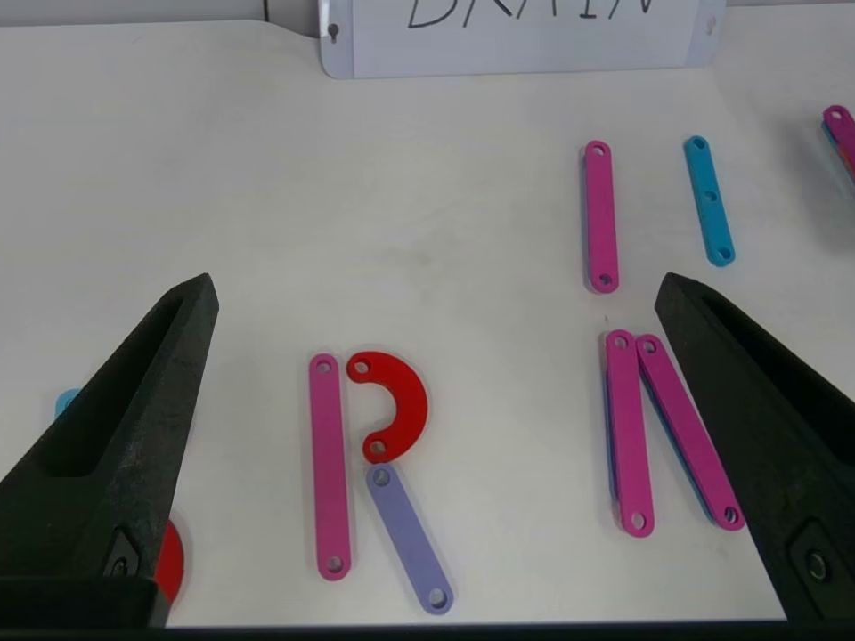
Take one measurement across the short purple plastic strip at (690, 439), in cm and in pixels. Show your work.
Actual span ≈ 13.0 cm
Opposite edges: (641, 335), (734, 530)
Apparent span = sqrt((734 - 641)^2 + (530 - 335)^2) = 216 px
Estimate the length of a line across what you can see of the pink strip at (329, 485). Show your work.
Actual span ≈ 12.9 cm
Opposite edges: (322, 353), (335, 579)
Apparent span = sqrt((335 - 322)^2 + (579 - 353)^2) = 226 px
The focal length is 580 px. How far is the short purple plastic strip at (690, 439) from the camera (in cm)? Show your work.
Distance = focal length * actual span / apparent span = 580 * 13.0 / 216 = 34.9 cm
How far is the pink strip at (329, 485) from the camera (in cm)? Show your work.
Distance = focal length * actual span / apparent span = 580 * 12.9 / 226 = 33.1 cm
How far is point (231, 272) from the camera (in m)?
0.379
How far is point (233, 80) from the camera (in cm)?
44.8
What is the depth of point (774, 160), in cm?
48.4
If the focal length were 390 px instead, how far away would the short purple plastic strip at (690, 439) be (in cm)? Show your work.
Distance = focal length * actual span / apparent span = 390 * 13.0 / 216 = 23.5 cm
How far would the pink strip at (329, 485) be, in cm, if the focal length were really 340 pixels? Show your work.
Distance = focal length * actual span / apparent span = 340 * 12.9 / 226 = 19.4 cm
